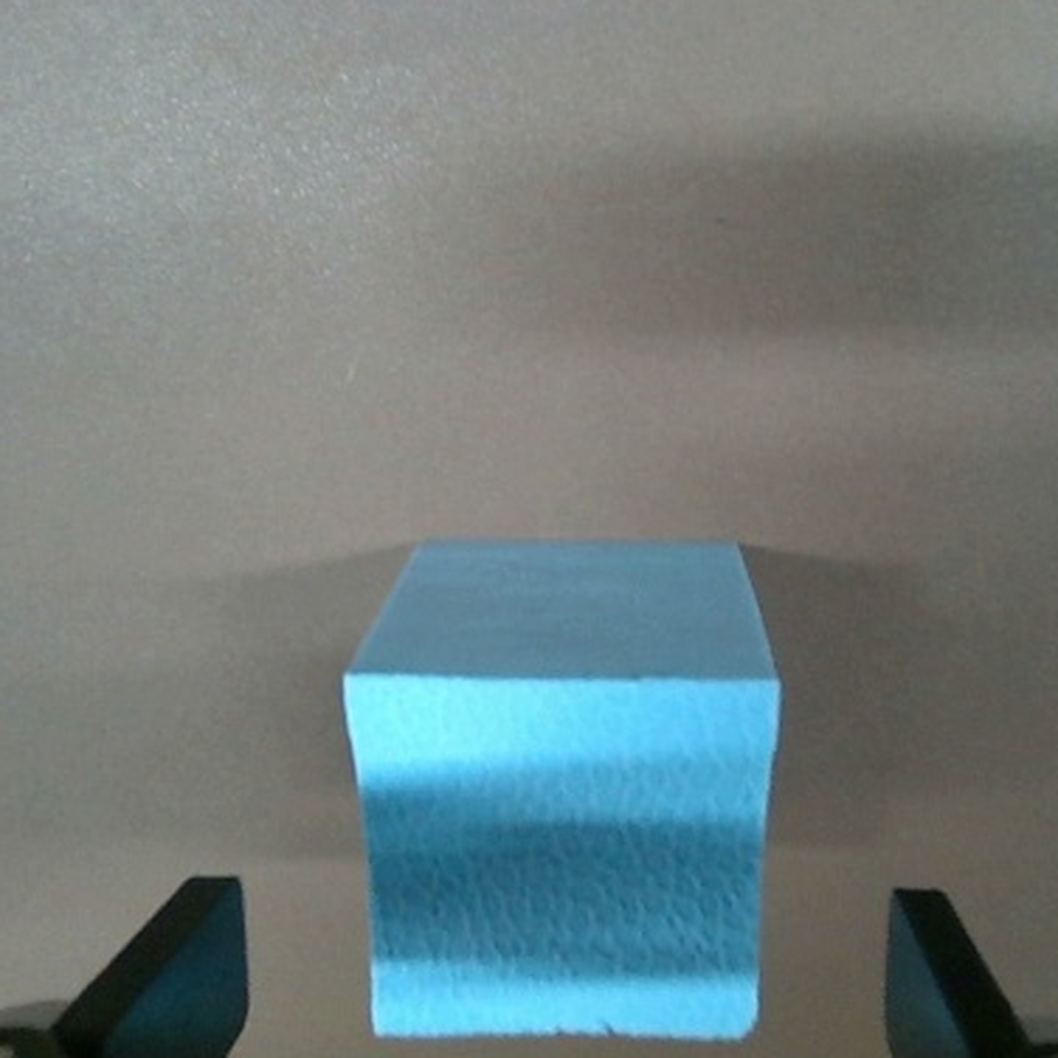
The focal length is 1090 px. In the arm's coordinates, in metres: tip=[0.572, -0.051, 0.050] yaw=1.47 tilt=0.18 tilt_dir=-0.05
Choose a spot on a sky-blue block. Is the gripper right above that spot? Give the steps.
Sky-blue block: pixel (561, 702)
Going straight down, the gripper lands at: (567, 950)
Error right in the image ≈ 0.001 m
Error up in the image ≈ 0.045 m
Image right, in the arm's axes = (cos(yaw), sin(yaw)) = (cos(1.47), sin(1.47)) = (0.101, 0.995)
Image up, in the arm's axes = (-sin(yaw), cos(yaw)) = (-0.995, 0.101)
Move = error right * image right + error up * image up = 0.001 * (0.101, 0.995) + 0.045 * (-0.995, 0.101) = (-0.045, 0.006) m
Goal = tip + move = (0.572, -0.051) + (-0.045, 0.006) = (0.527, -0.045) m
Length of the move = sqrt((-0.045)^2 + 0.006^2) = 0.045 m
Lined up (within 0.02 m)? 0.045 >= 0.02, so no
